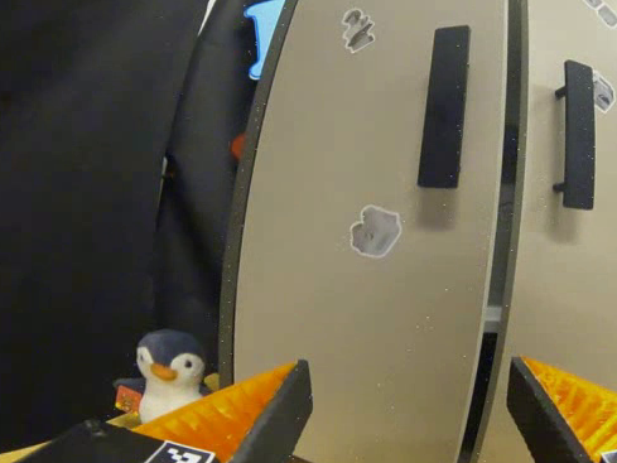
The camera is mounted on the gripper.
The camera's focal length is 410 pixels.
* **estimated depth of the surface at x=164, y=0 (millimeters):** 822
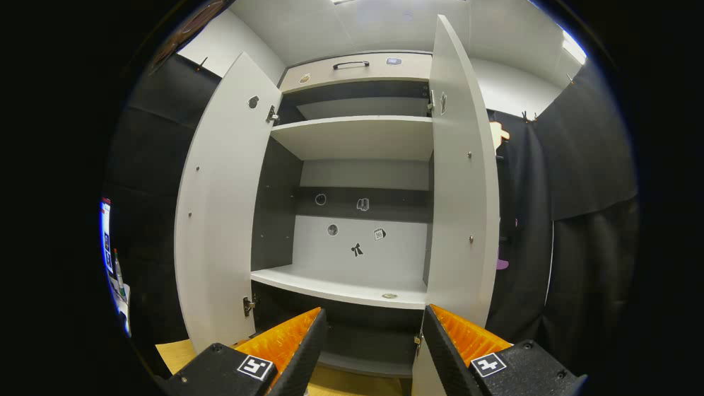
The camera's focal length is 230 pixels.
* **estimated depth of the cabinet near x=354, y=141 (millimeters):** 715
